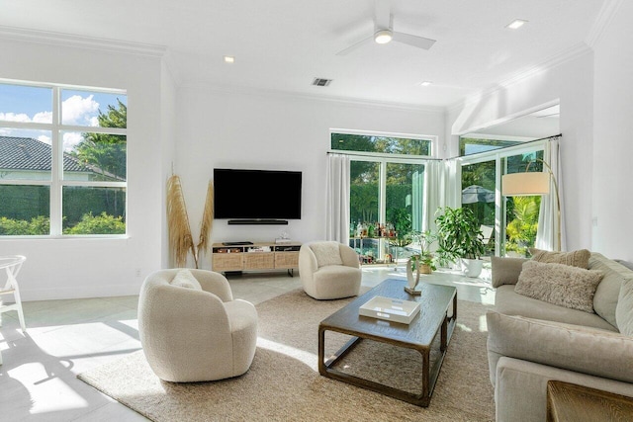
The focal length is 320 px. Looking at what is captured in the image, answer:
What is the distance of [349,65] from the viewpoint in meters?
4.75

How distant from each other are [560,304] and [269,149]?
4717 millimetres

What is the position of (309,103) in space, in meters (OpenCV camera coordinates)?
(-0.14, -2.04, 6.08)

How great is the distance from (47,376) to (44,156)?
121 inches

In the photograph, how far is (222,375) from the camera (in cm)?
223

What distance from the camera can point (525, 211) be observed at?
16.9 feet

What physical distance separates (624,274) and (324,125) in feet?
15.9

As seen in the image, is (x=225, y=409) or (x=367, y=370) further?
(x=367, y=370)

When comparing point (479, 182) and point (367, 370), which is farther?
point (479, 182)

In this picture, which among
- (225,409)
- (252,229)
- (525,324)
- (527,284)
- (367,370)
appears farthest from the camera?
(252,229)

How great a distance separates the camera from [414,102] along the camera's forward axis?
639 cm

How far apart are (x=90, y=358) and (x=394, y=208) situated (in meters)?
5.53

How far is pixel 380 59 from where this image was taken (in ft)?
14.9

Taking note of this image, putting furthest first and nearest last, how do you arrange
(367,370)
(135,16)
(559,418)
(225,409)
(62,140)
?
1. (62,140)
2. (135,16)
3. (367,370)
4. (225,409)
5. (559,418)

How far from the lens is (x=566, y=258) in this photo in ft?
9.77

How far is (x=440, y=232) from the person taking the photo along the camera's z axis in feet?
20.2

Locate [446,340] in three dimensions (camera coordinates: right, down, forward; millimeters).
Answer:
(1132, 1128, 2797)

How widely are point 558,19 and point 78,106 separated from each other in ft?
19.3

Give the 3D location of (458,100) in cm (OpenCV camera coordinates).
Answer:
(275, -215, 622)

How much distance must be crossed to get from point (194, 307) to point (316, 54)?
370 centimetres

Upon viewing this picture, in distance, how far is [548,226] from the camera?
441 cm

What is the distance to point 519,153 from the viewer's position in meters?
5.21

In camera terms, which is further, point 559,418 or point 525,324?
point 525,324
